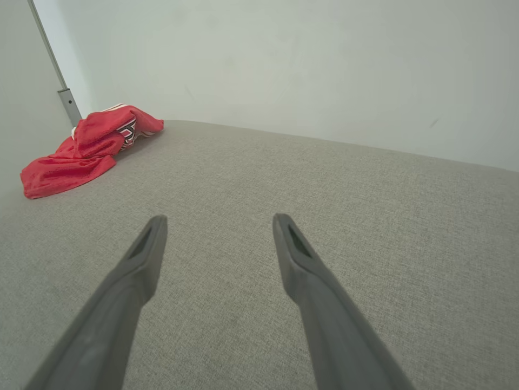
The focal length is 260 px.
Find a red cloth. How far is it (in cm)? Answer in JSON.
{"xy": [107, 130], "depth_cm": 39.9}
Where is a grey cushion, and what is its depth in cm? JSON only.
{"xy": [441, 236], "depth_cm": 21.8}
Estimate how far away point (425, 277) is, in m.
0.190
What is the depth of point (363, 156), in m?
0.352
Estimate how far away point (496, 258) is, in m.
0.195
